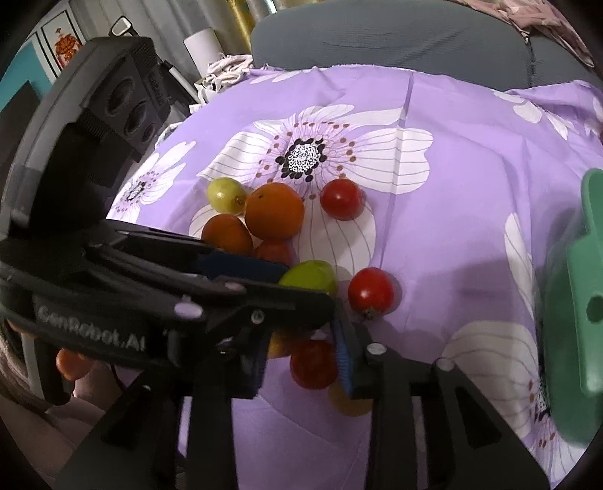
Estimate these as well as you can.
Q: Considering only the small red tomato seen at 342,198 and the half-hidden red tomato seen at 312,366, is the half-hidden red tomato seen at 312,366 in the foreground or the background?
A: the foreground
Q: Is it false that the half-hidden red tomato seen at 312,366 is closer to the camera than the small orange fruit seen at 273,208?
A: no
